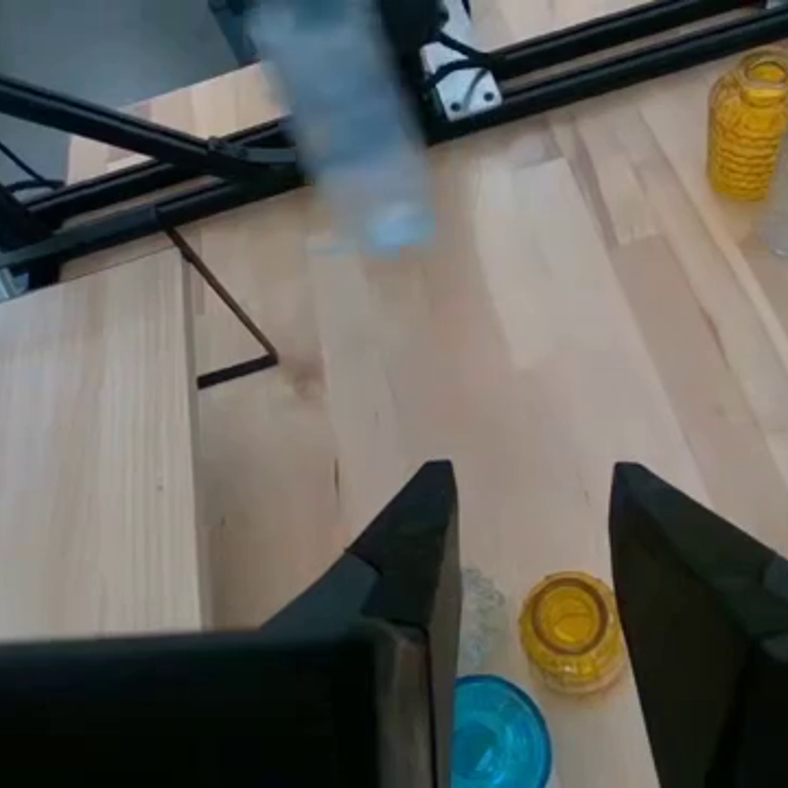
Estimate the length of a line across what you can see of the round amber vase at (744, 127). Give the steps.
True span ≈ 10.2 cm
Opposite edges: (722, 191), (771, 51)
Apparent span = √((771 - 722)² + (191 - 51)²) = 148 px
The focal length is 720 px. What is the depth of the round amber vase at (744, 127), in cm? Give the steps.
Distance from the camera = focal length × true span / apparent span = 720 × 10.2 / 148 = 49.6 cm
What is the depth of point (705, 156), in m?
0.584
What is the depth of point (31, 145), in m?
2.009
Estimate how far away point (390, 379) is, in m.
0.543
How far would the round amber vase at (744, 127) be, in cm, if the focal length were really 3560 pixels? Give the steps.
Distance from the camera = focal length × true span / apparent span = 3560 × 10.2 / 148 = 245.4 cm
